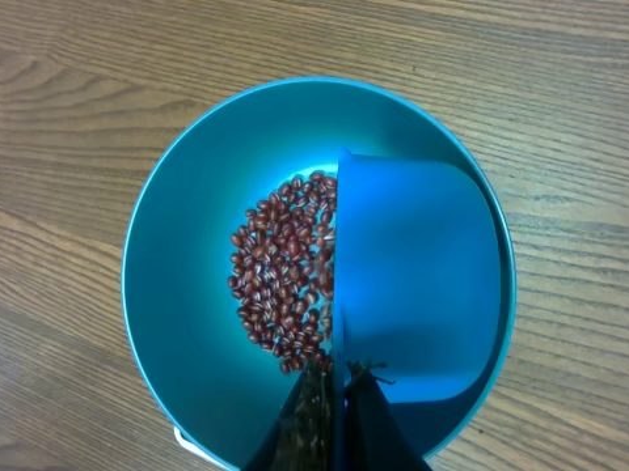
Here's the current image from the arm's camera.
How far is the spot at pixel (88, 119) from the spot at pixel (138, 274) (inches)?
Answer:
Just about 7.5in.
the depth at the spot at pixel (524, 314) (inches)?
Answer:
The depth is 9.5in.
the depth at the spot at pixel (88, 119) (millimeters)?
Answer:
334mm, roughly.
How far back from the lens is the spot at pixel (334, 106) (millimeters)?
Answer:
It's roughly 189mm from the lens.
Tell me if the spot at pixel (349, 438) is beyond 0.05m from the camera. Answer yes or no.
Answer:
yes
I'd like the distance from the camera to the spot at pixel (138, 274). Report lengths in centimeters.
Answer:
20.2cm.
